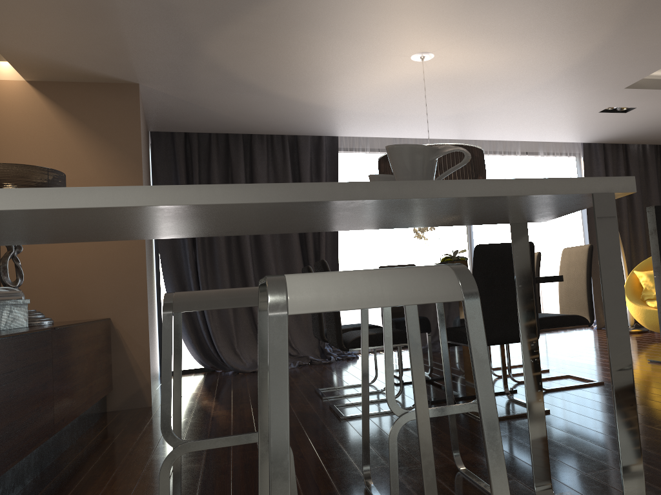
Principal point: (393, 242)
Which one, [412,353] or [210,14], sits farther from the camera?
[210,14]

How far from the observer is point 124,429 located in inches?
139

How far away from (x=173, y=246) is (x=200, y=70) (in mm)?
2341

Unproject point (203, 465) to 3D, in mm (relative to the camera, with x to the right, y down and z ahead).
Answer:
(-890, 1046, 2658)

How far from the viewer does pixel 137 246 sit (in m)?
4.35

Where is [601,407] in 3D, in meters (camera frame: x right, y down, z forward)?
(1.18, 0.94, 3.21)

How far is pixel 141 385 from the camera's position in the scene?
14.0ft

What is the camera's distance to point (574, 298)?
4.08m

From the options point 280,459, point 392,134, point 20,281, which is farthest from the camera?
point 392,134

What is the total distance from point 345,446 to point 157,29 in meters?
2.80

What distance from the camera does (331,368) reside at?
5.60 metres

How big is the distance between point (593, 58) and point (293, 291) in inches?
175

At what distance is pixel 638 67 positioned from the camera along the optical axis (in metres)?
4.93

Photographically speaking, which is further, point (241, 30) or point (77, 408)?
point (241, 30)

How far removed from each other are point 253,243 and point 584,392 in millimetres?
3929

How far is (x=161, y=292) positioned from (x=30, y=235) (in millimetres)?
4973

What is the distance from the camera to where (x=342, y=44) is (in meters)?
4.02

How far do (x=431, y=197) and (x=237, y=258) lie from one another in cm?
519

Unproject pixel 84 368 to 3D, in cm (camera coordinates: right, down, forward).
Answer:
(-188, 78, 346)

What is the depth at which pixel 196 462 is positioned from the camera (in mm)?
2706

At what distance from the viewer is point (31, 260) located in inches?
163

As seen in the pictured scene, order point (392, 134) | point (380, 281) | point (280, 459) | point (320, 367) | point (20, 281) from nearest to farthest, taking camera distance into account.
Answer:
point (280, 459)
point (380, 281)
point (20, 281)
point (320, 367)
point (392, 134)

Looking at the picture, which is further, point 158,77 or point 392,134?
point 392,134
